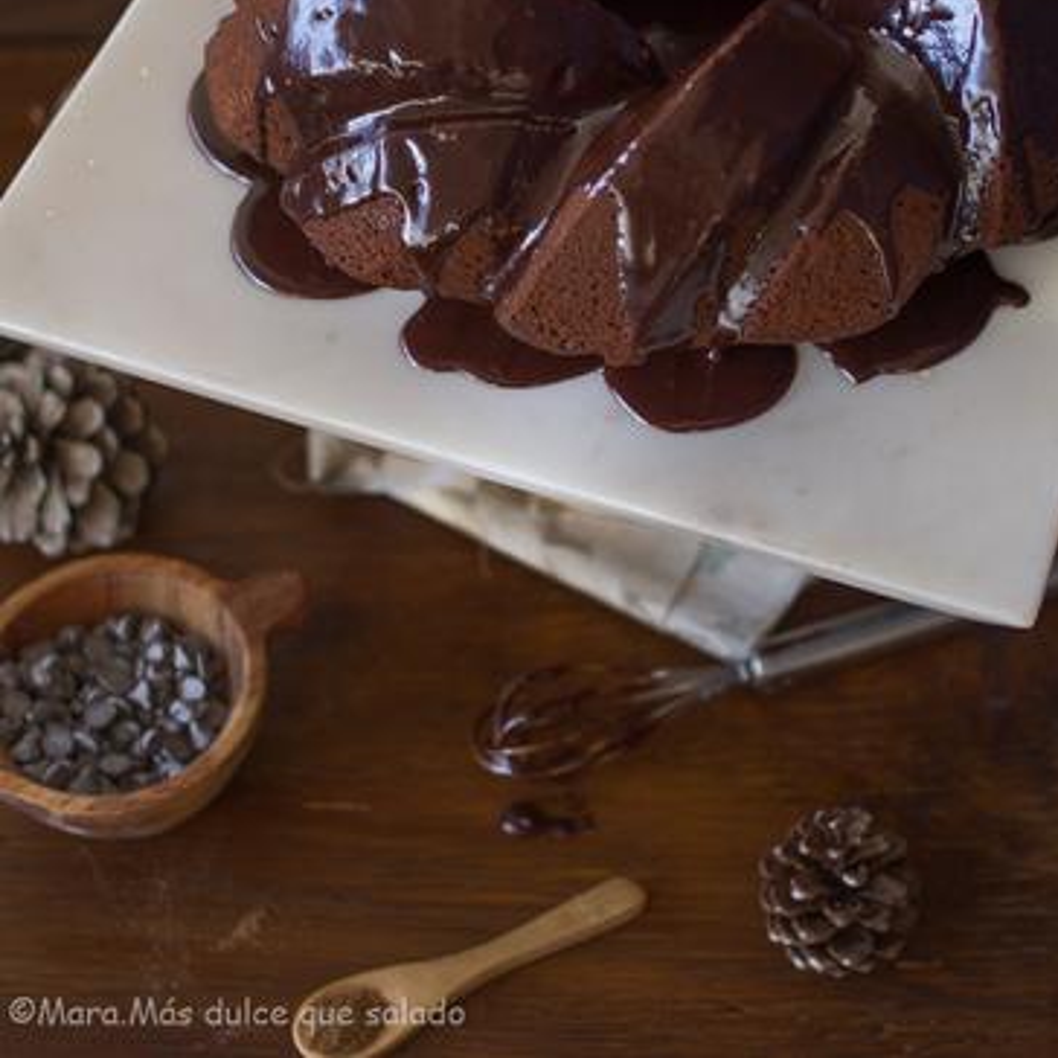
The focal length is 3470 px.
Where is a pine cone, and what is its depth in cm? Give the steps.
Pixel: (838, 893)
Opposite edges: (832, 809), (847, 975)
Size in pixels = sqrt((847 - 832)^2 + (975 - 809)^2) = 167 px
Real size: about 5.0 cm
Depth = focal length * real size / size in pixels = 3470 * 5.0 / 167 = 103.9 cm
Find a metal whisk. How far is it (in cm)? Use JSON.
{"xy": [655, 696], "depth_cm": 110.4}
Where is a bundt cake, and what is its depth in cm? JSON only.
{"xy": [667, 27], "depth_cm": 99.0}
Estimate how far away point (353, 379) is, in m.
0.95
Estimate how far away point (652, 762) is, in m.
1.09
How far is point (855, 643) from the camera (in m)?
1.11
